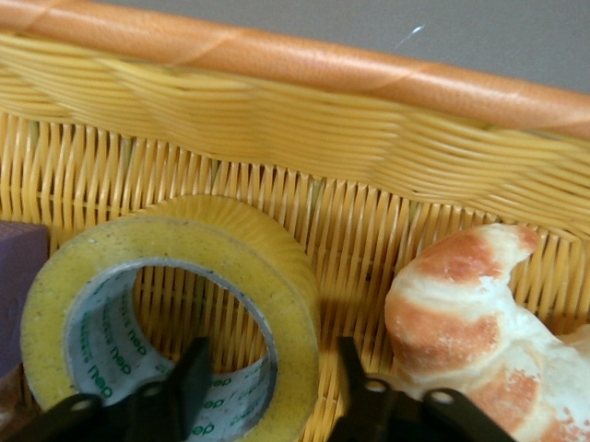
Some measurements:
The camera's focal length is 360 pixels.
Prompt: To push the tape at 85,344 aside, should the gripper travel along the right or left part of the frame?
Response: left

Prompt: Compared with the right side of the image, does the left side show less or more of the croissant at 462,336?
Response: less

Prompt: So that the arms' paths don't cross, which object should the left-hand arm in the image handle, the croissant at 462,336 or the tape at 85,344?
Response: the tape

